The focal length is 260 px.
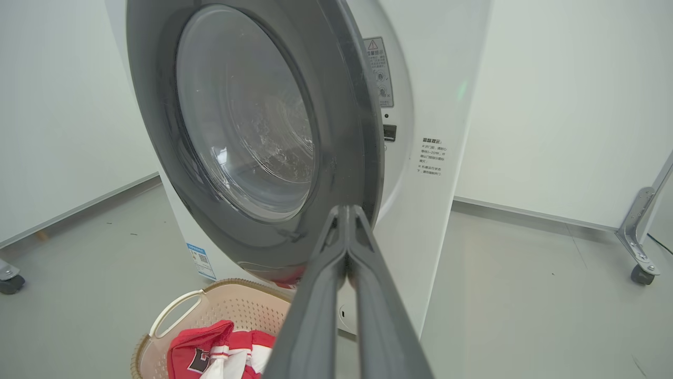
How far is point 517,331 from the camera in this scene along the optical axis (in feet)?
1.91

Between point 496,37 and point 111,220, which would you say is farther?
point 111,220

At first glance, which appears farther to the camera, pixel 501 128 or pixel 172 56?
pixel 501 128

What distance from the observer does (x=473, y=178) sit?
901 mm

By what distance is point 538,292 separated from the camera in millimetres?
671

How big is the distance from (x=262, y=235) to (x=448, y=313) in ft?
1.63

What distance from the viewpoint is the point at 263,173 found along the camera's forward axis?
19.49 inches

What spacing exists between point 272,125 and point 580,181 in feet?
3.04

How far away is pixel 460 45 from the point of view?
0.25 m

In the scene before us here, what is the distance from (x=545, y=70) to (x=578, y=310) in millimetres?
627

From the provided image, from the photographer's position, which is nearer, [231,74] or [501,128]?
[231,74]

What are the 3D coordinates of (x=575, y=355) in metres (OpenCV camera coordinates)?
(0.522, 0.359, 0.528)

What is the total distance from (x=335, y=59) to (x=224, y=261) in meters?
0.56

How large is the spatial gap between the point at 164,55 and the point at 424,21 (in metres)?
0.37

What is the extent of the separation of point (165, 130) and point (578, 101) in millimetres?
995

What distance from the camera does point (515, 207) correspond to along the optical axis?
89.3cm

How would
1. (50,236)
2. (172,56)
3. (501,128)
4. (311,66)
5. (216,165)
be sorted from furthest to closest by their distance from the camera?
(50,236) > (501,128) > (216,165) > (172,56) > (311,66)

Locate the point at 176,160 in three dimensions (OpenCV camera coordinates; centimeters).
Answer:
(-28.6, -5.2, 47.0)

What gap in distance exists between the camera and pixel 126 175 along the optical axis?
0.99 meters

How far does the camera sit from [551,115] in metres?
0.72

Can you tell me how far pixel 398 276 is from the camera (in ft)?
1.37

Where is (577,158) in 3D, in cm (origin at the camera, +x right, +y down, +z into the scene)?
(72.1, -8.9, 74.1)

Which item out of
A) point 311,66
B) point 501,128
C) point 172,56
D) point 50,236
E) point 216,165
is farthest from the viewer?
point 50,236
